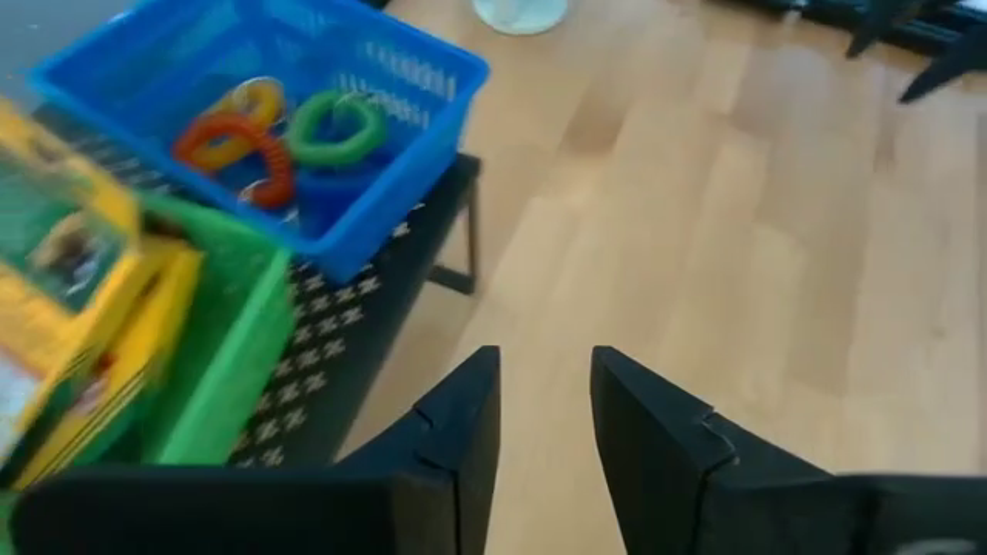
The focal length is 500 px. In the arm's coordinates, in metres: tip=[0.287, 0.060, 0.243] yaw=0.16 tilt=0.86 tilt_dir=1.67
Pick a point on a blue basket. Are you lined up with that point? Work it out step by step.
Blue basket: pixel (232, 131)
Spot straight below the gripper: (490, 496)
Gap right in the image ≈ -0.130 m
Gap up in the image ≈ 0.136 m
Image right, in the arm's axes = (cos(yaw), sin(yaw)) = (cos(0.16), sin(0.16)) = (0.987, 0.159)
Image up, in the arm's axes = (-sin(yaw), cos(yaw)) = (-0.159, 0.987)
Move = gap right × image right + gap up × image up = -0.130 × (0.987, 0.159) + 0.136 × (-0.159, 0.987) = (-0.150, 0.114) m
New position = tip + move = (0.287, 0.060) + (-0.150, 0.114) = (0.137, 0.174) m
Distance to move = √((-0.150)² + 0.114²) = 0.188 m
Lined up (within 0.02 m)? 0.188 ≥ 0.02, so no
